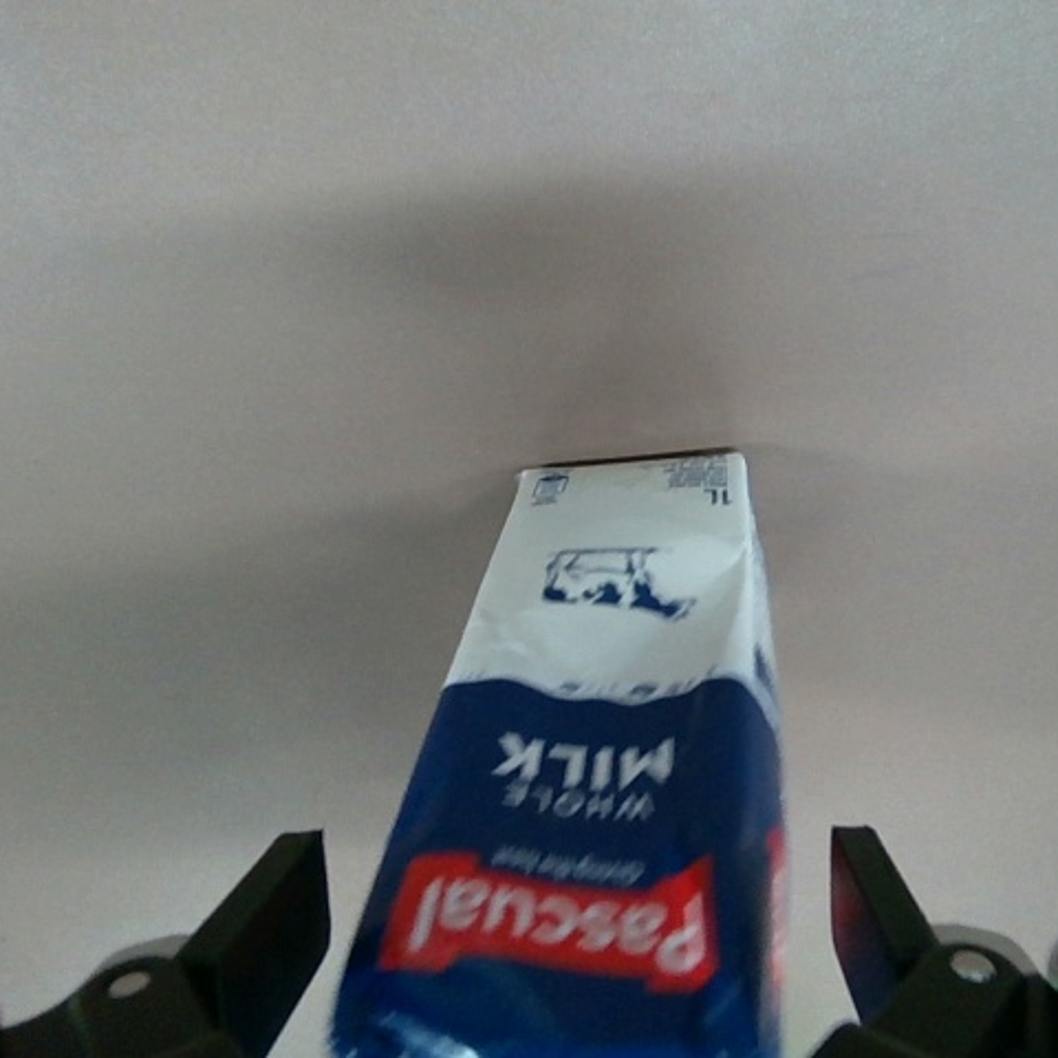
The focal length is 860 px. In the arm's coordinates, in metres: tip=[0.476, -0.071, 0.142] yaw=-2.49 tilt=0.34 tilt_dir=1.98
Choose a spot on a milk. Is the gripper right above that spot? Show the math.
Milk: at (611, 752)
Spot straight below the gripper: (634, 522)
Gap right in the image ≈ 0.005 m (measured in the arm's xy plane; from this camera angle, the point appears left of the landing spot)
Gap up in the image ≈ 0.014 m (measured in the arm's xy plane; from this camera angle, the point appears below the landing spot)
Image right, in the arm's axes = (cos(yaw), sin(yaw)) = (cos(-2.49), sin(-2.49)) = (-0.795, -0.606)
Image up, in the arm's axes = (-sin(yaw), cos(yaw)) = (0.606, -0.795)
Move = gap right * image right + gap up * image up = 0.005 * (-0.795, -0.606) + 0.014 * (0.606, -0.795) = (0.005, -0.014) m
Goal = tip + move = (0.476, -0.071) + (0.005, -0.014) = (0.481, -0.085) m
Length of the move = sqrt(0.005^2 + (-0.014)^2) = 0.015 m
Lined up (within 0.02 m)? 0.015 < 0.02, so yes
